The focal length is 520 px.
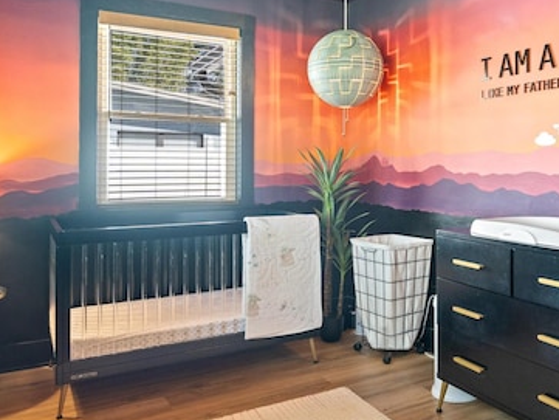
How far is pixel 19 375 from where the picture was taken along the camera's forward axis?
311 cm

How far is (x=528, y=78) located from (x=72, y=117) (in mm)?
2567

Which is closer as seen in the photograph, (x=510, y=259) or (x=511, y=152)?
(x=510, y=259)

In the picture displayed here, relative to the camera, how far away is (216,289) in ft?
10.9

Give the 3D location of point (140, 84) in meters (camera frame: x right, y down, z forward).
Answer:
(-0.86, -0.80, 3.34)

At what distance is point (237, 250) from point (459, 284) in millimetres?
1598

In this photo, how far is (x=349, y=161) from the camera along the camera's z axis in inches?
152

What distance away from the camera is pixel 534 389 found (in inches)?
77.0

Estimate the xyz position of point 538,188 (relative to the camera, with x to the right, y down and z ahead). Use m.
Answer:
(1.27, -0.10, 2.41)

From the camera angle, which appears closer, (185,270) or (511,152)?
(511,152)

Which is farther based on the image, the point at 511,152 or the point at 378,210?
the point at 378,210

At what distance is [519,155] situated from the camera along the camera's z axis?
251 cm

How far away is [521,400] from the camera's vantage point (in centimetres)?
202

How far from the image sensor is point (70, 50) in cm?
315

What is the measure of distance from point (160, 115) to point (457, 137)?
6.14ft

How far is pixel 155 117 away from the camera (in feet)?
11.1

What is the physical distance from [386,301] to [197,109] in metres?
1.74

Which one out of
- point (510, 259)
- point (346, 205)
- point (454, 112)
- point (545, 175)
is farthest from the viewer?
point (346, 205)

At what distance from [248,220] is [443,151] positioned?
124cm

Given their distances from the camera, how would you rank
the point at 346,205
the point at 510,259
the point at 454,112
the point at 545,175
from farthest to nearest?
the point at 346,205 → the point at 454,112 → the point at 545,175 → the point at 510,259

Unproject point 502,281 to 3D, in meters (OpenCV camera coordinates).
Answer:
(0.91, 0.29, 2.05)

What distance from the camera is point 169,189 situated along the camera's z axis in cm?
347

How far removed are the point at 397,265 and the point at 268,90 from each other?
1537 millimetres
